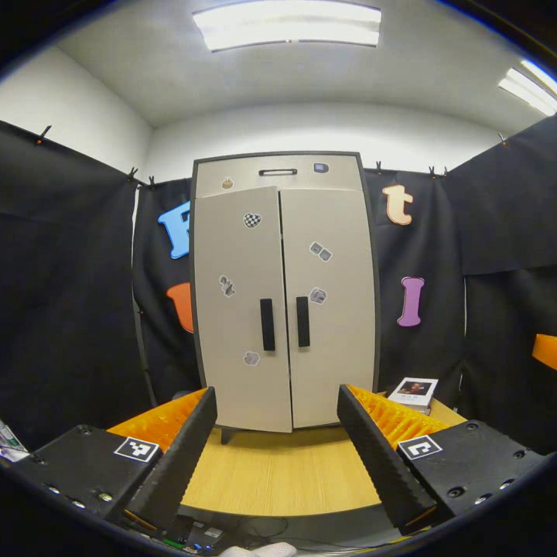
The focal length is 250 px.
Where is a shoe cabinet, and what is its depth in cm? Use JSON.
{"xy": [284, 294], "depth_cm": 57.8}
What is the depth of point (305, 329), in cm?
57.3
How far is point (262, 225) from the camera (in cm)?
57.4
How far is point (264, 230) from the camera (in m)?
0.573
